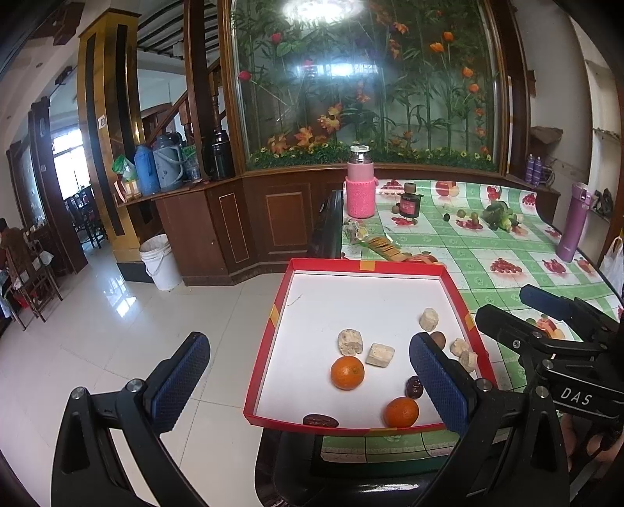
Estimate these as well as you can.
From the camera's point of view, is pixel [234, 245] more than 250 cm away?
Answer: No.
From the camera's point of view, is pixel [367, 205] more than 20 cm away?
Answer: Yes.
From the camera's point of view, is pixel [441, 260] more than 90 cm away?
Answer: No.
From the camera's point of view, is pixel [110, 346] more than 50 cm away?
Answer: Yes.
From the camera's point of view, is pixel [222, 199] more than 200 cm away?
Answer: No.
